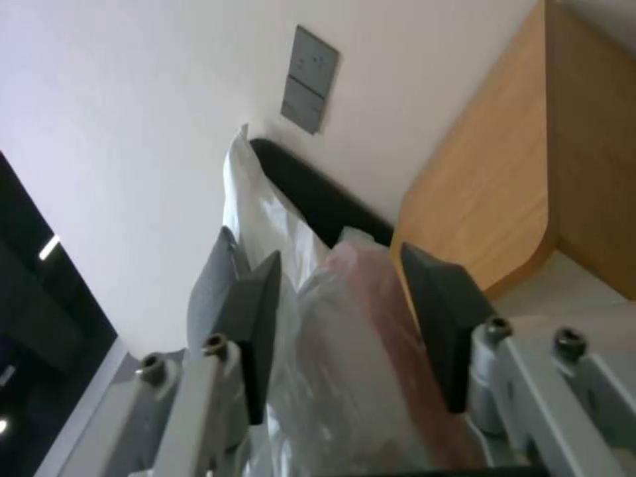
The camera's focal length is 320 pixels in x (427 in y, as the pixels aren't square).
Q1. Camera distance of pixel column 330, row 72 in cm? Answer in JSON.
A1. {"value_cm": 65.1}

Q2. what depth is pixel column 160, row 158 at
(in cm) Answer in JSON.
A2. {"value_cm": 107.7}

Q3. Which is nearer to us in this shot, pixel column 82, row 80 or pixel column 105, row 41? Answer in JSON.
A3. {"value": "pixel column 105, row 41"}

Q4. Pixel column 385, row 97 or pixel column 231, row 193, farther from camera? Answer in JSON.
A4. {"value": "pixel column 231, row 193"}

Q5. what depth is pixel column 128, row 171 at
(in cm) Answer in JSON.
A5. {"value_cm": 121.9}

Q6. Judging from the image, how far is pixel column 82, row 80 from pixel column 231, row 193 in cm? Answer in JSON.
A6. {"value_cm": 60.3}

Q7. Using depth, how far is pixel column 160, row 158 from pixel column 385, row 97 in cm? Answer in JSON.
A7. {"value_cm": 79.0}

